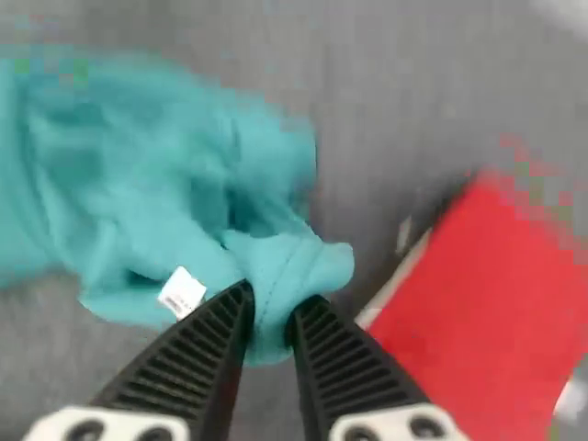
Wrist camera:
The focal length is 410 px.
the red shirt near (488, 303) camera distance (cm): 25.5
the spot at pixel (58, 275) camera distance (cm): 26.5
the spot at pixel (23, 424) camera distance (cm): 25.6
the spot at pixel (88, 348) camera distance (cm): 26.6
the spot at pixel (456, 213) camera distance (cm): 26.1
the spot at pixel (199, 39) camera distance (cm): 30.0
